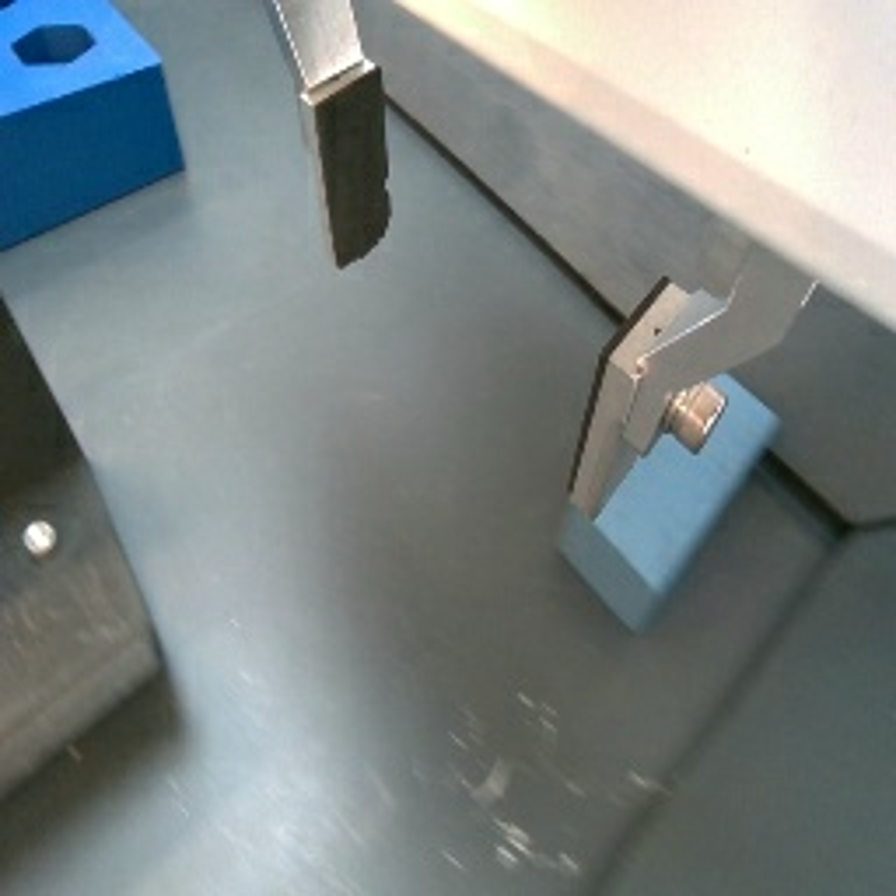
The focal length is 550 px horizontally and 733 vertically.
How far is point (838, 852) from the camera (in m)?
0.145
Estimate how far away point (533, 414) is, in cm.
26.6
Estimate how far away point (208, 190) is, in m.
0.336
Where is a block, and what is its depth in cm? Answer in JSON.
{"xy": [635, 554], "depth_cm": 20.2}
